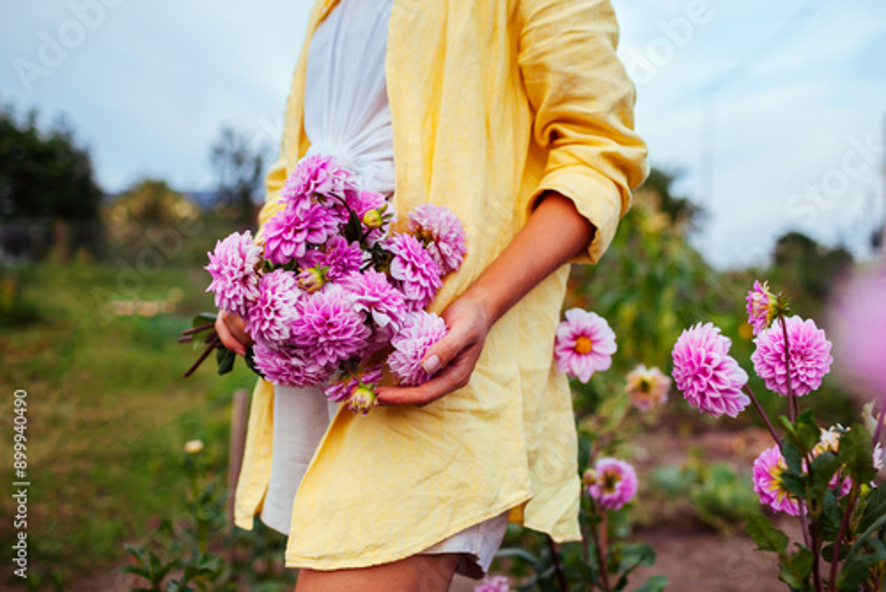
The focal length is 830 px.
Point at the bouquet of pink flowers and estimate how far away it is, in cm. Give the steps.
Position in the image: (337, 286)
Endpoints: (208, 289), (458, 268)
Size in pixels = sqrt((458 - 208)^2 + (289 - 268)^2) = 251 px
Physical size: about 31.0 cm
Distance = focal length * physical size / size in pixels = 830 * 31.0 / 251 = 102.5 cm
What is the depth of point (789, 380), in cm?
103.3
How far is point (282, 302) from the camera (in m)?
1.000
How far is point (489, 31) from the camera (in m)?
1.185
